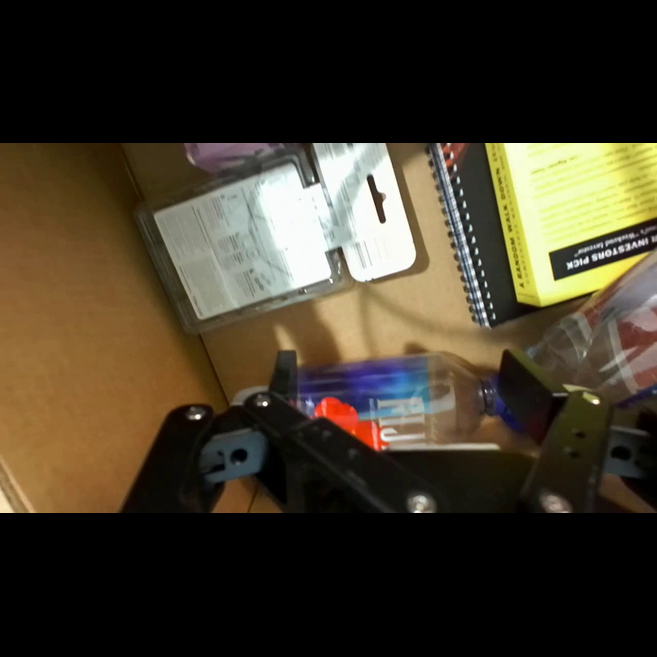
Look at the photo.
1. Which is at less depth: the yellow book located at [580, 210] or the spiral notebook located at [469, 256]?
Going with the yellow book.
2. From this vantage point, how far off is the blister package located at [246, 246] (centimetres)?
Estimated at 26.3 cm.
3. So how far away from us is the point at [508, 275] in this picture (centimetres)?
Maybe 27.0 cm.
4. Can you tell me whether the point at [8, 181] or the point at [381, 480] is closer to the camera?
Closer: the point at [381, 480]
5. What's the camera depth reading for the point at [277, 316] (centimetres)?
Depth: 29.2 cm.
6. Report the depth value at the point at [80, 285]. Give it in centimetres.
The depth is 19.5 cm.
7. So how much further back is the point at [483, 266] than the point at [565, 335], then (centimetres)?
3.5 cm behind.
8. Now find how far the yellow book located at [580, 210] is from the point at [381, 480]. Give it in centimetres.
That's roughly 23.4 cm.
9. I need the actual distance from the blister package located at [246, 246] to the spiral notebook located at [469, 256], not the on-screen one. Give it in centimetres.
My estimate is 15.8 cm.
